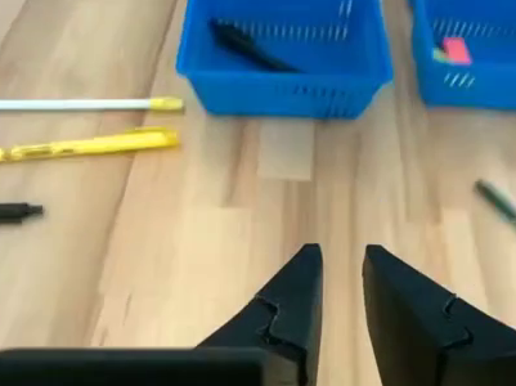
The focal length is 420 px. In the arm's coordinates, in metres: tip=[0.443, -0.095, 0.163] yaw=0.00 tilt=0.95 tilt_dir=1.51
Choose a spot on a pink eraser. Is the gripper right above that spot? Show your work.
Pink eraser: at (453, 49)
Where the gripper would land: (301, 375)
Gap right in the picture ≈ 0.137 m
Gap up in the picture ≈ 0.282 m
Picture right, in the arm's axes = (cos(yaw), sin(yaw)) = (cos(0.00), sin(0.00)) = (1.000, 0.000)
Picture up, in the arm's axes = (-sin(yaw), cos(yaw)) = (0.000, 1.000)
Move = gap right × picture right + gap up × picture up = 0.137 × (1.000, 0.000) + 0.282 × (0.000, 1.000) = (0.137, 0.282) m
Target = tip + move = (0.443, -0.095) + (0.137, 0.282) = (0.580, 0.187) m
Length of the move = √(0.137² + 0.282²) = 0.314 m
Lined up (within 0.02 m)? 0.314 ≥ 0.02, so no
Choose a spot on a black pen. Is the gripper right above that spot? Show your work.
Black pen: at (248, 43)
Where the gripper would land: (301, 375)
Gap right in the picture ≈ -0.051 m
Gap up in the picture ≈ 0.256 m
Picture right, in the arm's axes = (cos(yaw), sin(yaw)) = (cos(0.00), sin(0.00)) = (1.000, 0.000)
Picture up, in the arm's axes = (-sin(yaw), cos(yaw)) = (0.000, 1.000)
Move = gap right × picture right + gap up × picture up = -0.051 × (1.000, 0.000) + 0.256 × (0.000, 1.000) = (-0.051, 0.256) m
Target = tip + move = (0.443, -0.095) + (-0.051, 0.256) = (0.392, 0.161) m
Length of the move = √((-0.051)² + 0.256²) = 0.261 m
Lined up (within 0.02 m)? 0.261 ≥ 0.02, so no
